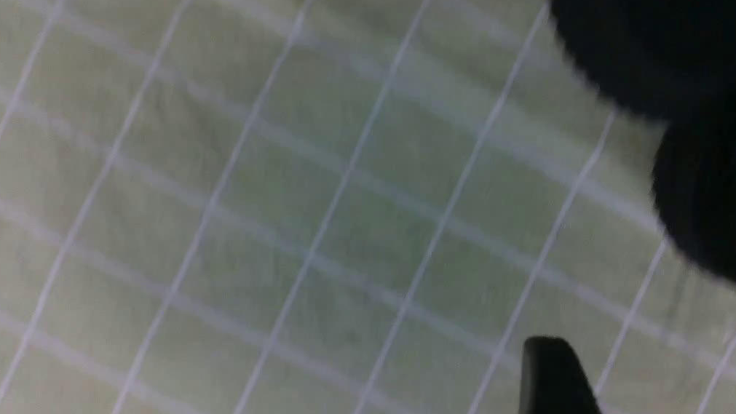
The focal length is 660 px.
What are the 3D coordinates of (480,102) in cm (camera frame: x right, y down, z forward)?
(5.2, -4.8, 30.4)

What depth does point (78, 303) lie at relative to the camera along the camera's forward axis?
298 millimetres

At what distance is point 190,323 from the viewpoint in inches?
11.81

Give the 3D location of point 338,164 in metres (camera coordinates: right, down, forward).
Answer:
(-0.013, -0.020, 0.305)

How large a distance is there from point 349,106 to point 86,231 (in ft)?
0.42

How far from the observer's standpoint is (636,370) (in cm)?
30.0

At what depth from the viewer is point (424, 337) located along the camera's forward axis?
0.30m

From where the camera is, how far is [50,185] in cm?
30.2

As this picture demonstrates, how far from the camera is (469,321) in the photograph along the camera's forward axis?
0.30 metres

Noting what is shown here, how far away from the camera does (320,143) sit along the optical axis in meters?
0.30

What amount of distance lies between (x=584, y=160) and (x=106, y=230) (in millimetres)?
218

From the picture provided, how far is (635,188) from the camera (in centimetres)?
30.2

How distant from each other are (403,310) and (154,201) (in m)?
0.12

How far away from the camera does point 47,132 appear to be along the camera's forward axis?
0.30 metres

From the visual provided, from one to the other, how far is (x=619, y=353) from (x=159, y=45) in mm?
253

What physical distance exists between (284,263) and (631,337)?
16.4 cm

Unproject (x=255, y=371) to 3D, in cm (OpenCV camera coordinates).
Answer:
(-5.1, 7.5, 30.0)

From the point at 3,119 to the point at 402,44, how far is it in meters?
0.18
